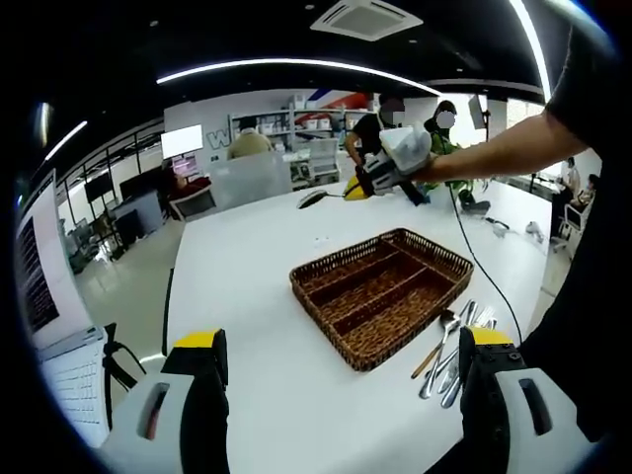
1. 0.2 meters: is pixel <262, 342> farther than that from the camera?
yes
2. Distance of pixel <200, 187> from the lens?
1.468 meters
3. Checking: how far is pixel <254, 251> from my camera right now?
0.615 meters
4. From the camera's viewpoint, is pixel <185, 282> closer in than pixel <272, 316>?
no
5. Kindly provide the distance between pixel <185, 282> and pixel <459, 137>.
5.823 meters
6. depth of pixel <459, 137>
4.122 meters
